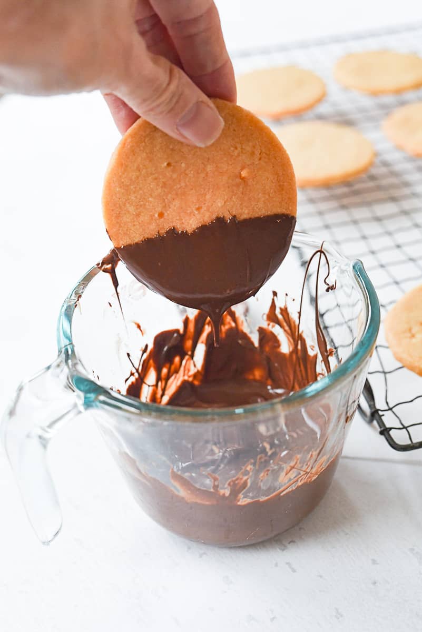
* **the chocolate-dipped cookie at pixel (202, 211) ↔ the cookie on cooling rack at pixel (326, 152) distance:** 24 centimeters
* **the glass rim camera range:** 36 centimeters
* **closer to camera (point (60, 214) vs the chocolate-dipped cookie at pixel (202, 211)):** the chocolate-dipped cookie at pixel (202, 211)
* **the cookie on cooling rack at pixel (326, 152) depth beyond point (347, 535):** 21 centimeters
* **distance camera to point (209, 537):** 40 centimeters
* **point (190, 363) z-depth:** 48 centimeters
